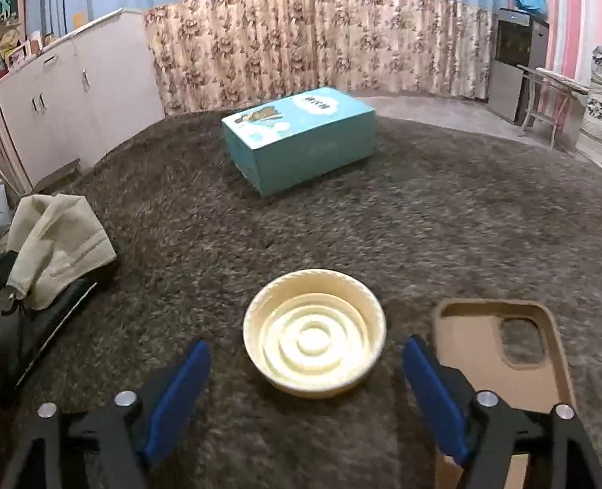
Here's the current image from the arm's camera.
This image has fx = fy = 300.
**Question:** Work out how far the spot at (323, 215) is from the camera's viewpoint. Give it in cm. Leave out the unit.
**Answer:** 20.6

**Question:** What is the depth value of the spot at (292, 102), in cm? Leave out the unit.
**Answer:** 24.2

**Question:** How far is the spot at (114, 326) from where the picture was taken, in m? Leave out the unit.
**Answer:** 0.148

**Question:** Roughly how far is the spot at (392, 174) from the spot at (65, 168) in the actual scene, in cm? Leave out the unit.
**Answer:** 192.3

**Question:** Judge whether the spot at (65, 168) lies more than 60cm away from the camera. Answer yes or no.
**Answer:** Yes

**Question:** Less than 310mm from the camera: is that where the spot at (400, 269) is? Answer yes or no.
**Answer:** Yes

